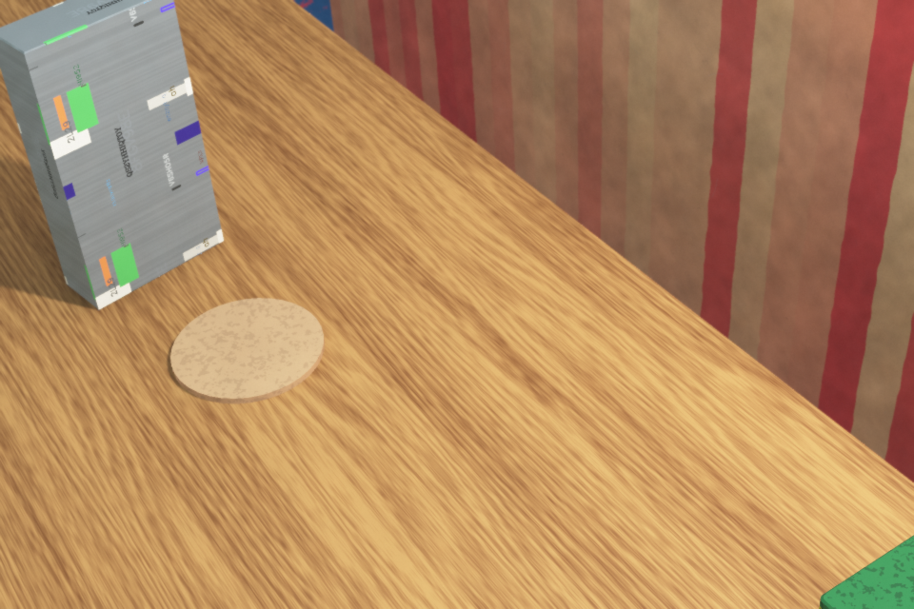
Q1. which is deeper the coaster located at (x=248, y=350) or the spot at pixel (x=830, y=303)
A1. the spot at pixel (x=830, y=303)

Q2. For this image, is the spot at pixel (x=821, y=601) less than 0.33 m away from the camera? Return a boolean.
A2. false

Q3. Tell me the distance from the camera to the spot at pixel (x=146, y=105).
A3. 0.785 m

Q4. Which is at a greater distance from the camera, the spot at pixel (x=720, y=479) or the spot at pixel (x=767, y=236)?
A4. the spot at pixel (x=767, y=236)

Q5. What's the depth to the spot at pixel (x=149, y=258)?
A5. 0.836 m

